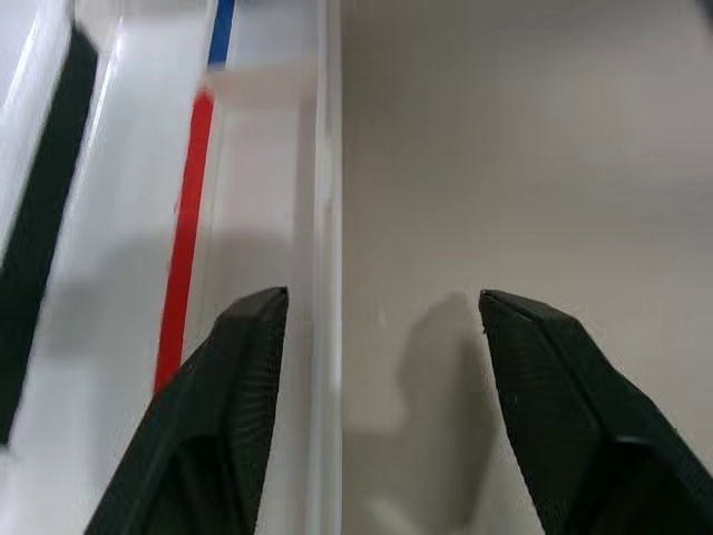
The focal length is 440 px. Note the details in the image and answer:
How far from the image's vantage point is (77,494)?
101mm

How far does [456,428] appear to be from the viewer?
0.320 ft

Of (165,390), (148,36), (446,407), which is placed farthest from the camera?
(148,36)

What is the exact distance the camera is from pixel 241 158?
13.2cm

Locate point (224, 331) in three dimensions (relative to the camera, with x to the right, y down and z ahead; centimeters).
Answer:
(-2.2, 1.0, 7.4)

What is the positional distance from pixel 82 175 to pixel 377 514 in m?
0.125

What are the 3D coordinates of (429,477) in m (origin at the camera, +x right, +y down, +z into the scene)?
(0.016, 0.045, 0.095)

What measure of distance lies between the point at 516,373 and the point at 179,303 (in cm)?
8.5

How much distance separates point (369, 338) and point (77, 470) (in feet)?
0.248

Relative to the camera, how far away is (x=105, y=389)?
10.9cm

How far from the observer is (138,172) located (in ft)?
0.433

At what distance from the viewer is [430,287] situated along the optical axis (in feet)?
0.360

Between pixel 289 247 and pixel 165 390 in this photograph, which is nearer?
pixel 165 390

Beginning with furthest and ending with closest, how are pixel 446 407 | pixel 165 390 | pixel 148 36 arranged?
pixel 148 36
pixel 446 407
pixel 165 390

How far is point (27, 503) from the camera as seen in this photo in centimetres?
10.1

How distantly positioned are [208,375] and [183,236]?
6.7cm

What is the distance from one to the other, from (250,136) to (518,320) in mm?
95

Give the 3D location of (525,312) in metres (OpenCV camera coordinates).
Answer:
(0.033, 0.008, 0.086)

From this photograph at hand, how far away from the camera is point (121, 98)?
5.61 inches

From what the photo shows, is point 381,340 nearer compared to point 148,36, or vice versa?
point 381,340

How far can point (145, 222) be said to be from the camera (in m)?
0.126

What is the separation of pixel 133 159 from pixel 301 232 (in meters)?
0.061
